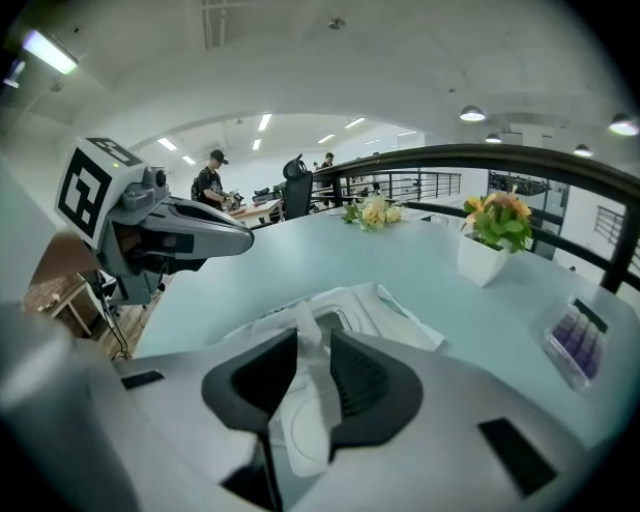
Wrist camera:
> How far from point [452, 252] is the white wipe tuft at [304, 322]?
32.6 cm
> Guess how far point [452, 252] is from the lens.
27.0 cm
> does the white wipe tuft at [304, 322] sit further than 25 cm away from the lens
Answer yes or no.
No
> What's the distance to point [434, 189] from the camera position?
410.5 cm
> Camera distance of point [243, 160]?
440.6 cm
